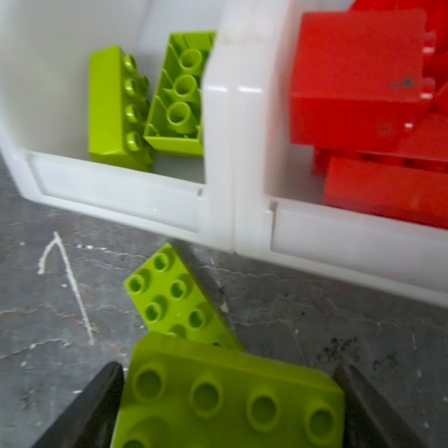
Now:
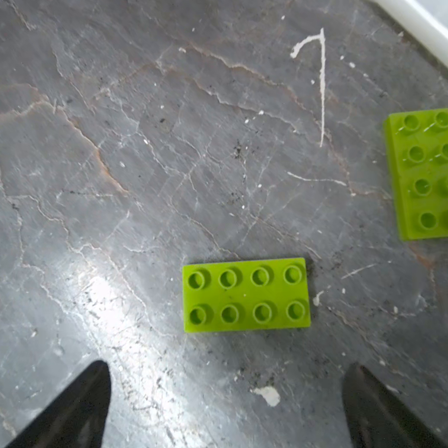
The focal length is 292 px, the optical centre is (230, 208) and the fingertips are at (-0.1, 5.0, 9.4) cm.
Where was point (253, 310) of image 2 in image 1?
out of view
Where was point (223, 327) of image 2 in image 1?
out of view
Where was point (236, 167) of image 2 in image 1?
[28, 419]
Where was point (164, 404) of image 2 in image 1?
out of view
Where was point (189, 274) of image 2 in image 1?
out of view
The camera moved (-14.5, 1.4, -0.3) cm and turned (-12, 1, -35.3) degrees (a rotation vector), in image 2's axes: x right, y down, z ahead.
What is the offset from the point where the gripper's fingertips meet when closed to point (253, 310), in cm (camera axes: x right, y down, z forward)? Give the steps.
Same point in image 1: out of view, so can't triangulate
Estimated depth ≈ 14.1 cm
Right of the camera ≈ 1.1 cm
Down from the camera ≈ 4.6 cm
Offset = (right, down, depth) - fingertips = (1.1, 4.6, 14.1) - (-0.1, 5.0, 9.4) = (1.2, -0.4, 4.7) cm
Between the fingers? no
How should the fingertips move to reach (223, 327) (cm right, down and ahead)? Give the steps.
Same point in image 1: out of view, so can't triangulate
Estimated depth ≈ 14.4 cm
Right of the camera ≈ -0.3 cm
Down from the camera ≈ 5.5 cm
Offset = (right, down, depth) - fingertips = (-0.3, 5.5, 14.4) - (-0.1, 5.0, 9.4) = (-0.2, 0.5, 5.0) cm
Between the fingers? no
